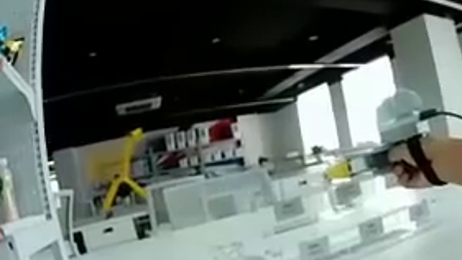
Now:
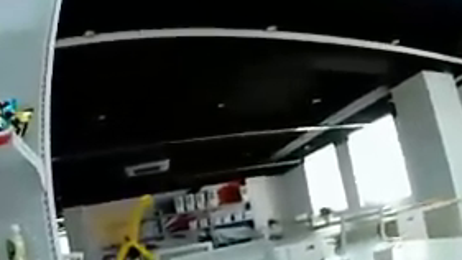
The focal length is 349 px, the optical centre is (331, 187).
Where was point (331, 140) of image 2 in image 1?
[325, 79]
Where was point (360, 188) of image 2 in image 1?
[352, 129]
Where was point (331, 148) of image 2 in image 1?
[324, 88]
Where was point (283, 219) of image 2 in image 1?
[274, 157]
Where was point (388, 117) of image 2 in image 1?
[385, 59]
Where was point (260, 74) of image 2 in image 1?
[257, 10]
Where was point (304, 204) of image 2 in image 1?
[296, 142]
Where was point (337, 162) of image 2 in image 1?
[331, 101]
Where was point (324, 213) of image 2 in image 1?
[316, 151]
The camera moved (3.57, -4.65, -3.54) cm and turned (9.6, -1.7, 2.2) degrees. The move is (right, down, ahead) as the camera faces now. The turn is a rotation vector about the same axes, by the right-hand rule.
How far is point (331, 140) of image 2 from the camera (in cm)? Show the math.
Match in image 1: (325, 79)
Lens distortion: small
With the camera's turn undone = (325, 79) rotated by (-9.6, 1.7, -2.2) degrees = (333, 141)
Shift in x = 333 - 331 = 2 px, too small to triangulate
Depth ~ 596.3 cm
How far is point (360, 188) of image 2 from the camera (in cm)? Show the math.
Match in image 1: (352, 129)
Lens distortion: small
With the camera's turn undone = (352, 129) rotated by (-9.6, 1.7, -2.2) degrees = (361, 187)
Shift in x = 361 - 360 = 1 px, too small to triangulate
Depth ~ 591.0 cm
